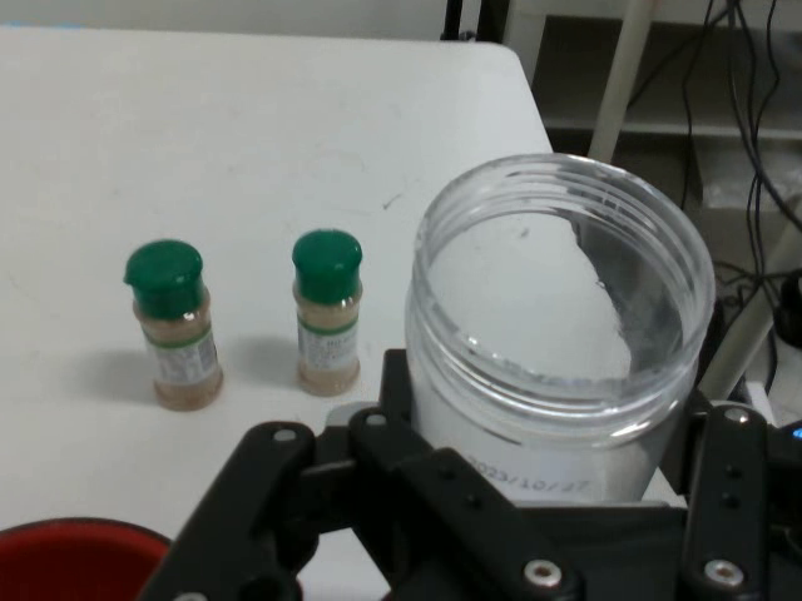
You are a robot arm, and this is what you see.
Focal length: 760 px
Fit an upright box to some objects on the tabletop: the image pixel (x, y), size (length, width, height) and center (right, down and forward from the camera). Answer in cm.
green-capped spice bottle: [172, 301]; [3.5, 3.1, 10.1]; [-11.8, 1.8, 40.5] cm
green-capped spice bottle: [327, 292]; [3.4, 3.3, 10.1]; [-4.1, 1.2, 41.8] cm

